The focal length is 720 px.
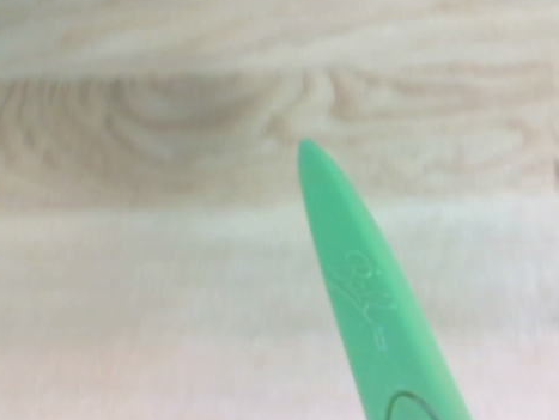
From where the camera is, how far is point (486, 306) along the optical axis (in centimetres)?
26.3

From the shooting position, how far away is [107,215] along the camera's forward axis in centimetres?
27.4

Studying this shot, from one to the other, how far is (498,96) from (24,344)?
7.75 inches

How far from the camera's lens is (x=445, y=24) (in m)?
0.27

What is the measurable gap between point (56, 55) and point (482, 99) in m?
0.16

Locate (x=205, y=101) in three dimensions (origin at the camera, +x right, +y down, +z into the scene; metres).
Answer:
(-0.028, -0.041, 0.274)

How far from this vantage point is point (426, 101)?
0.876ft

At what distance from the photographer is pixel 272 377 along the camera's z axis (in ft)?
0.88

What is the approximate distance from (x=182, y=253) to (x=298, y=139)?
6.1 cm

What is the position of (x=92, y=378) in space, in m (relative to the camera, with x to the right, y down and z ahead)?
(-0.069, 0.062, 0.272)

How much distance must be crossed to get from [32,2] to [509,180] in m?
0.19

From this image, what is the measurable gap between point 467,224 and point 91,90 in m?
0.15

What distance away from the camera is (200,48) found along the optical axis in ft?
0.90

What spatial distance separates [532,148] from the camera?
26.4 centimetres

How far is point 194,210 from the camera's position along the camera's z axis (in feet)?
0.90

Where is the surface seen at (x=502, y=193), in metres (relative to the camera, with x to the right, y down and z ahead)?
(0.082, -0.006, 0.264)

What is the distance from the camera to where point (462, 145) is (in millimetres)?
266

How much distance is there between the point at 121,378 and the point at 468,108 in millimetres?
162
